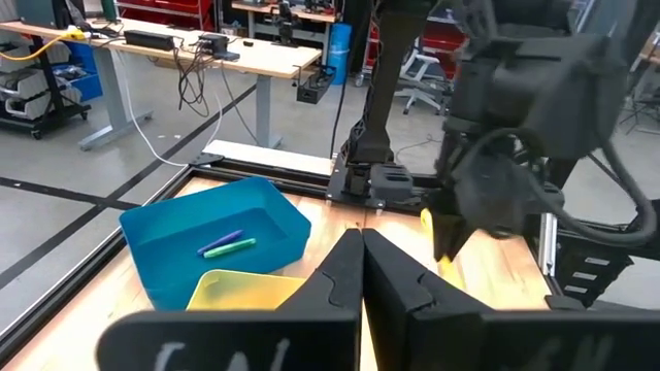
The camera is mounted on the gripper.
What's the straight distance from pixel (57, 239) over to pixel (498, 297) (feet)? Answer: ~6.7 ft
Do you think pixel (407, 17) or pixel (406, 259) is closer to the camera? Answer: pixel (406, 259)
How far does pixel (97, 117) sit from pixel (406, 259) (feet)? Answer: ~11.8 ft
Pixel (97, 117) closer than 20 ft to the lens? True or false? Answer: true
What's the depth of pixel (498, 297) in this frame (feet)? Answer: ~1.8 ft
